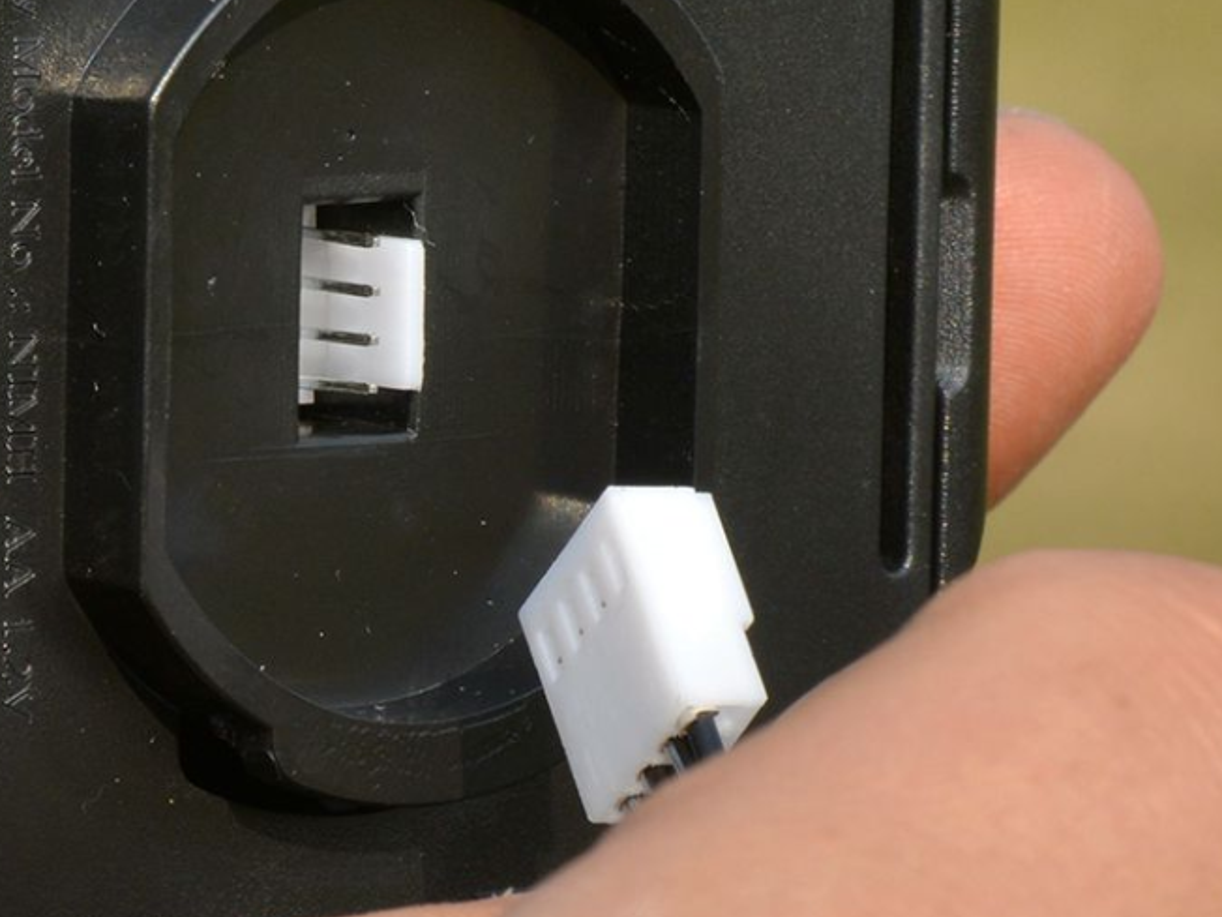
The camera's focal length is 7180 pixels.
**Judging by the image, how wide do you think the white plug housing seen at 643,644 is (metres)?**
0.012 meters.

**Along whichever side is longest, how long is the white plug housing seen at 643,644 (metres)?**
0.018 meters.

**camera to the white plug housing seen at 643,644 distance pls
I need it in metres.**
0.378 meters.

